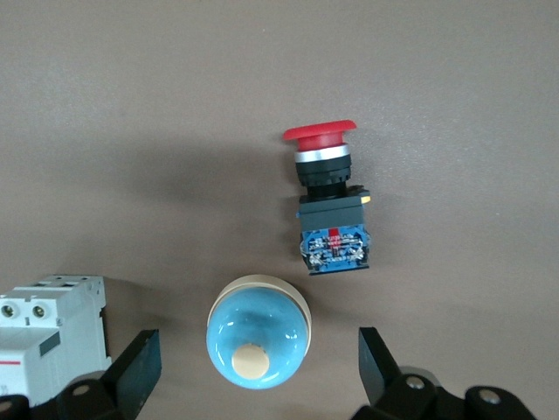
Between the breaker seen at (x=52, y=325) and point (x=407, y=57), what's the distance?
239 millimeters.
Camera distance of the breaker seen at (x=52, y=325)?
177 millimeters.
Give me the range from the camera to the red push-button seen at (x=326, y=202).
172 millimeters.
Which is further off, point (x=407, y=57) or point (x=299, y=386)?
Point (x=299, y=386).
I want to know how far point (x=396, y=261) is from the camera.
203 millimeters.
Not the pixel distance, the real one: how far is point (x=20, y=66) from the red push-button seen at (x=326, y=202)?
199 millimeters.
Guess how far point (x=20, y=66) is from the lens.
201 millimeters.
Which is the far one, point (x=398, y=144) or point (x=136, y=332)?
Point (x=136, y=332).
